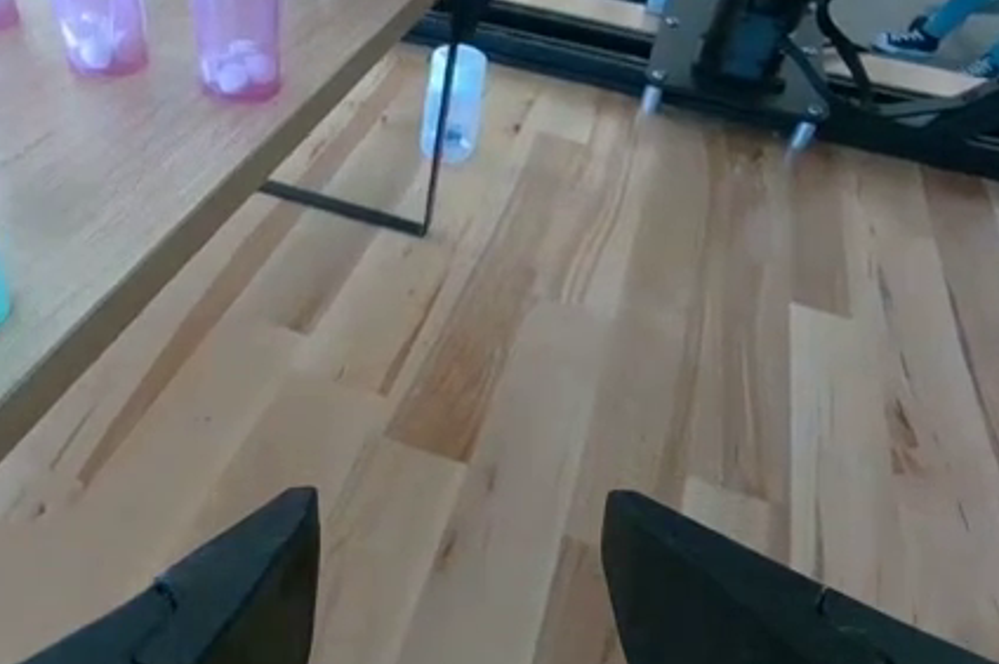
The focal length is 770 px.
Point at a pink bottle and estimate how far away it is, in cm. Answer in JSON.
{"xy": [229, 8], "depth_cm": 19.5}
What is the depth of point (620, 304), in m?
0.39
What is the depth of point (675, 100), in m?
0.54
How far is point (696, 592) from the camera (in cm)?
8.0
